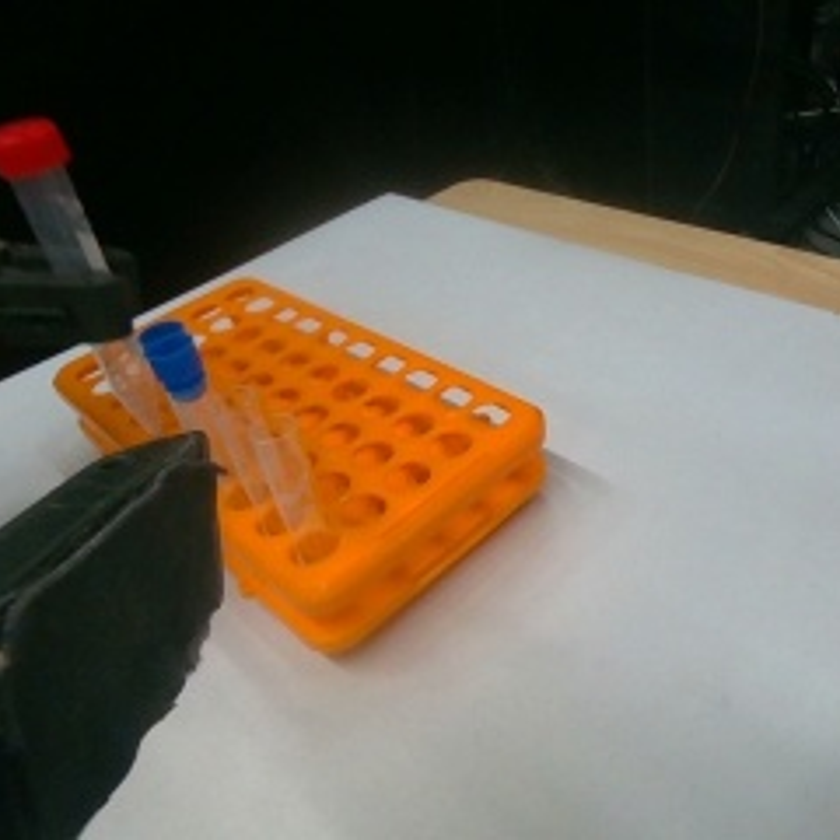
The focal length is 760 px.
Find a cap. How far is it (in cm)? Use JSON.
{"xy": [22, 145], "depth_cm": 22.9}
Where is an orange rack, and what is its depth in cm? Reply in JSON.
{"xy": [421, 439], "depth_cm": 30.8}
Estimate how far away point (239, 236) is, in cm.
124.4
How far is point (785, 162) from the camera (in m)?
1.64
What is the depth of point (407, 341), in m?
0.46
